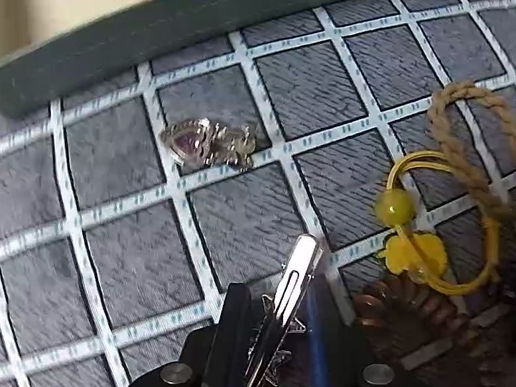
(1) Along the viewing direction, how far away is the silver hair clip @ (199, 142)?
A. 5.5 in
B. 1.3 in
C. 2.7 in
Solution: A
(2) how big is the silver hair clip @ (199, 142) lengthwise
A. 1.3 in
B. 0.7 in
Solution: A
